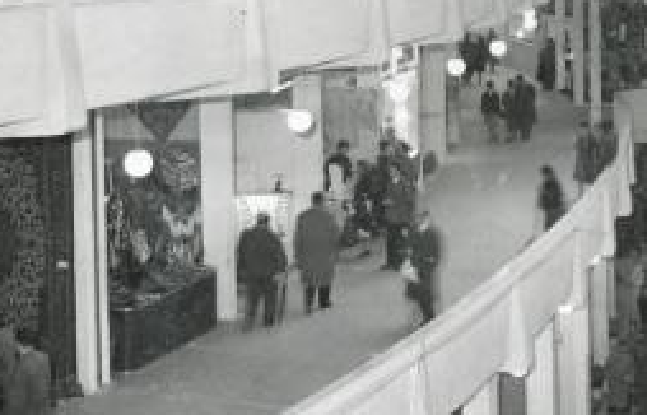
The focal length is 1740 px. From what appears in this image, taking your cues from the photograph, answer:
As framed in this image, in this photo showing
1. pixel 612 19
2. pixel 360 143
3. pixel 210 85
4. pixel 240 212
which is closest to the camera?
pixel 210 85

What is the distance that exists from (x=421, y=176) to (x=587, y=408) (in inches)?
243

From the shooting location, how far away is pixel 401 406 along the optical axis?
53.5 ft

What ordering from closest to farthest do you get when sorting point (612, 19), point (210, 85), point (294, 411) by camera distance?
point (294, 411) → point (210, 85) → point (612, 19)

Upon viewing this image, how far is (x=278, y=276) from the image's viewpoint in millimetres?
20411

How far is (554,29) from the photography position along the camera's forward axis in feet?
180

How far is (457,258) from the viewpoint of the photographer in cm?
2354

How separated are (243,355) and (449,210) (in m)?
9.28

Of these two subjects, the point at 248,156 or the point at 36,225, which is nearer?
the point at 36,225

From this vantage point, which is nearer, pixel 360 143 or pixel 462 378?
pixel 462 378

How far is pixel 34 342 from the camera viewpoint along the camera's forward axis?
18.2 m

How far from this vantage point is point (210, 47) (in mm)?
17609

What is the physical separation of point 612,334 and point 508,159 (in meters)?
4.03

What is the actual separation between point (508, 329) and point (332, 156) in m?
6.87

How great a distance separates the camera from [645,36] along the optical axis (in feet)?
148

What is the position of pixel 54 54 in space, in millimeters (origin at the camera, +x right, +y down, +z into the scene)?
(-2290, -1306, 15015)

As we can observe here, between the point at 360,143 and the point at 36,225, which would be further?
the point at 360,143

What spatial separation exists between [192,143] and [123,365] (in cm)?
350

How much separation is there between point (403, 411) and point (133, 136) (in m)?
6.11

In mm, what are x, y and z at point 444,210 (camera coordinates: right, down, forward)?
(1946, 41, 27952)

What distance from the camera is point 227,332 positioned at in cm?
2053

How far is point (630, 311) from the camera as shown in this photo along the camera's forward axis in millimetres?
34481

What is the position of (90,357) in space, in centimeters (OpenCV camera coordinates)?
(-243, 157, 1841)
